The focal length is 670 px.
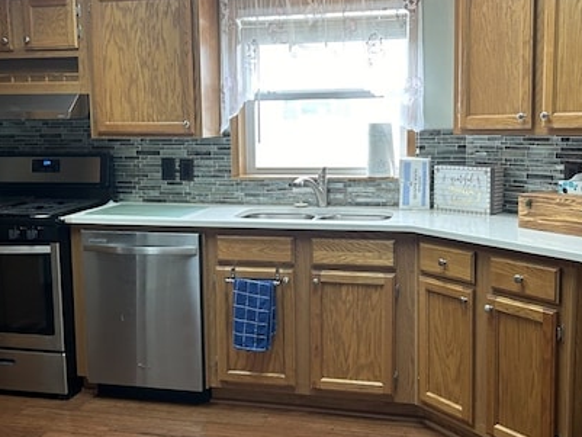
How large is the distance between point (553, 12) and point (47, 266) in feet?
8.21

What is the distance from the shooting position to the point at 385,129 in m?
3.45

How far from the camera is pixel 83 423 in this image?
3.04 meters

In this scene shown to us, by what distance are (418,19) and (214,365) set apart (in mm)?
1952

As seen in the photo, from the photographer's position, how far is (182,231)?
3.13 metres

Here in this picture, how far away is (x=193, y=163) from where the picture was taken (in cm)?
368

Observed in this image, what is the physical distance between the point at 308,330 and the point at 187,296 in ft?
1.93

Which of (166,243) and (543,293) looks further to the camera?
(166,243)

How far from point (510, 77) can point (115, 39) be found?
6.28ft

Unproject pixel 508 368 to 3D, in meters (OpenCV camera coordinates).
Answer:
(0.82, 0.56, 2.55)

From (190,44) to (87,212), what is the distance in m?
0.99

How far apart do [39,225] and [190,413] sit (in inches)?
45.3

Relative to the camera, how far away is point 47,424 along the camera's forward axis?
3023 millimetres

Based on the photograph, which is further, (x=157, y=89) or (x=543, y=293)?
(x=157, y=89)

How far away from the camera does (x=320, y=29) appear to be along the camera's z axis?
11.0ft

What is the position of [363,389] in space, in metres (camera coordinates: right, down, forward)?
(0.33, 0.77, 3.02)

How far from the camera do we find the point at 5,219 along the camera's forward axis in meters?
3.21

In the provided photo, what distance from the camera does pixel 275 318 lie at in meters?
3.08

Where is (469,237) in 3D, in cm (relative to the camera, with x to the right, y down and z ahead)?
(69, 7, 260)

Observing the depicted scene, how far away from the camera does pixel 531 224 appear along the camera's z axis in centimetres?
268

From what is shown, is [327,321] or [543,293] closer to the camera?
[543,293]
